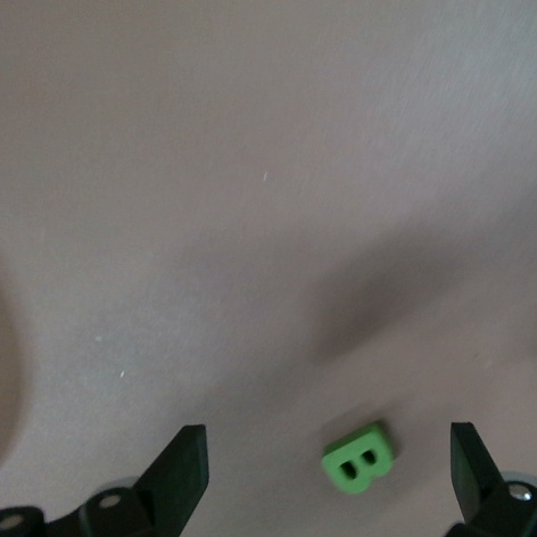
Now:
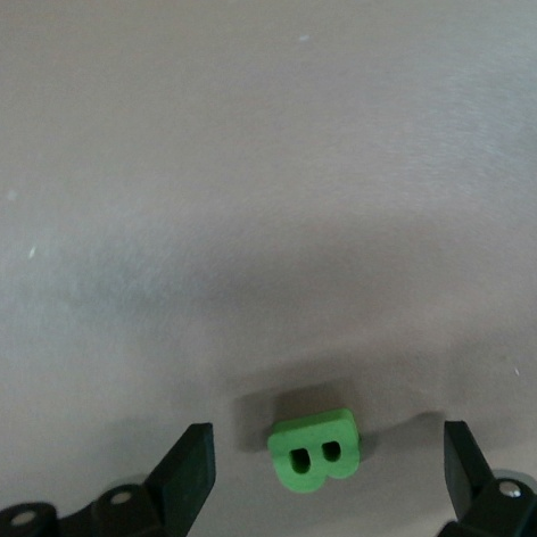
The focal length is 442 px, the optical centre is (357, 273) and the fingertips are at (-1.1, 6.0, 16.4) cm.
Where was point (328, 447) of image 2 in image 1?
[366, 455]
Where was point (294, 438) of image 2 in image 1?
[340, 455]
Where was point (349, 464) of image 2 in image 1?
[385, 464]
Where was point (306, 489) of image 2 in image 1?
[359, 490]
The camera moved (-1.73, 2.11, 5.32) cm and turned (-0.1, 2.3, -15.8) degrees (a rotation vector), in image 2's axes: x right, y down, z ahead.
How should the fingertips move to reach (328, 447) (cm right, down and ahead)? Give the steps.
In image 1: (366, 455)
Lens distortion: small
Corrected for the turn = (366, 455) rotated by (0.1, -2.3, 15.8) degrees = (299, 448)
Disparity in x = 299 - 328 = -29 px
Pixels from centre = 299 - 357 = -58 px
Depth = (focal length × move right - pixels from centre × move ahead) / disparity = (442 × (-1.73) - (-58) × 5.32) / (-29) = (-764.66 - (-308.56)) / (-29) = -456.1 / (-29) = 15.7 cm
Right of the camera = (x - centre x) × depth / focal length = (328 - 357) × 15.7 / 442 = -1.0 cm
Down from the camera = (y - centre y) × depth / focal length = (447 - 273) × 15.7 / 442 = 6.2 cm
From the fingertips = (right, down, depth) - fingertips = (-1.0, 6.2, 15.7) - (-1.1, 6.0, 16.4) = (0.1, 0.2, -0.7) cm
Would the fingertips close on that exact spot? yes
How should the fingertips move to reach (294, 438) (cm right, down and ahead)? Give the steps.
In image 1: (340, 455)
Lens distortion: small
Corrected for the turn = (340, 455) rotated by (0.1, -2.3, 15.8) degrees = (273, 441)
Disparity in x = 273 - 294 = -21 px
Pixels from centre = 273 - 357 = -84 px
Depth = (focal length × move right - pixels from centre × move ahead) / disparity = (442 × (-1.73) - (-84) × 5.32) / (-21) = (-764.66 - (-446.88)) / (-21) = -317.78 / (-21) = 15.1 cm
Right of the camera = (x - centre x) × depth / focal length = (294 - 357) × 15.1 / 442 = -2.2 cm
Down from the camera = (y - centre y) × depth / focal length = (438 - 273) × 15.1 / 442 = 5.6 cm
From the fingertips = (right, down, depth) - fingertips = (-2.2, 5.6, 15.1) - (-1.1, 6.0, 16.4) = (-1.1, -0.4, -1.3) cm
Would the fingertips close on that exact spot? yes
